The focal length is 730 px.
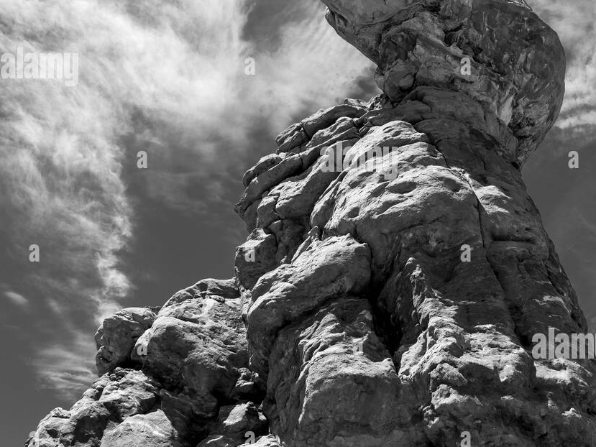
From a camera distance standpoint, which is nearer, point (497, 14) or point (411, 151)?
point (411, 151)

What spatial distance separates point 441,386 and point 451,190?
9.16 metres

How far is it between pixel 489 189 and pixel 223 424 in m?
15.9

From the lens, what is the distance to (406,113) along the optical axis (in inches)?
1515

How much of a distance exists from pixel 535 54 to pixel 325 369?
2390 cm

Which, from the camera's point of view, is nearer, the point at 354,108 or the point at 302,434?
the point at 302,434

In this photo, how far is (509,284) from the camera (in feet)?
96.4

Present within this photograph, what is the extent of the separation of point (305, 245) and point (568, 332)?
12969mm

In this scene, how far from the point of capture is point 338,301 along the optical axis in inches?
1167

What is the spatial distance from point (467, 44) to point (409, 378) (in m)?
21.3

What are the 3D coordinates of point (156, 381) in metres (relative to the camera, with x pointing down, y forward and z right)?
(7.29, 34.90, -6.52)

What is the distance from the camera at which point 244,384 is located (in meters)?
33.8

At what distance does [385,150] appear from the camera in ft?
115

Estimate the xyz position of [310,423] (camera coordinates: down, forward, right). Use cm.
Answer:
(696, 2581, 45)

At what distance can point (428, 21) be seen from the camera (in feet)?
130

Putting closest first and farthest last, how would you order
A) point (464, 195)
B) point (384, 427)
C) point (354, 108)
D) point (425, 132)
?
point (384, 427) < point (464, 195) < point (425, 132) < point (354, 108)

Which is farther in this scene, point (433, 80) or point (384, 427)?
point (433, 80)

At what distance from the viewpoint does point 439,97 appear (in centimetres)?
3894

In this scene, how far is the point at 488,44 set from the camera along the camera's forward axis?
39.6 meters

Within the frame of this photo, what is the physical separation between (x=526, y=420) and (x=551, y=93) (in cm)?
2345

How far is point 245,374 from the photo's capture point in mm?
34381

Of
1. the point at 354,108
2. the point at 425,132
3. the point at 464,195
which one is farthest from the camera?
the point at 354,108

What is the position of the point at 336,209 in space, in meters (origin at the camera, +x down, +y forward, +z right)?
(-0.66, 34.03, 1.78)
